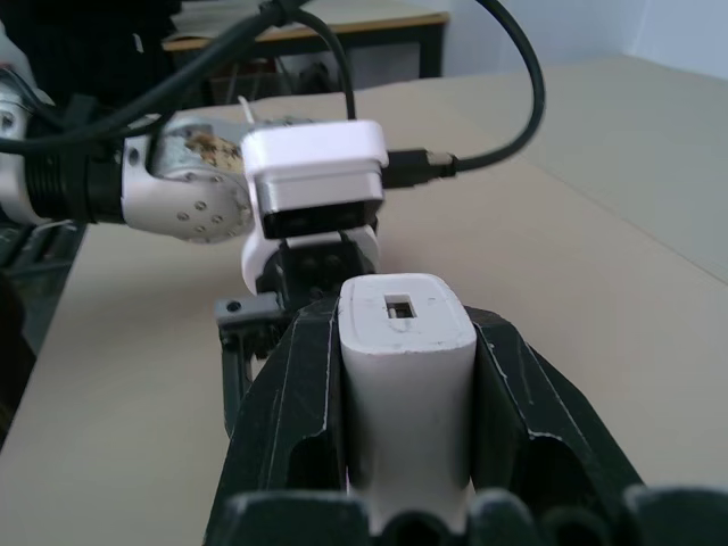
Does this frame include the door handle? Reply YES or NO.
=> NO.
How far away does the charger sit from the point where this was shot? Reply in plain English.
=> Roughly 6.8 cm from the viewpoint.
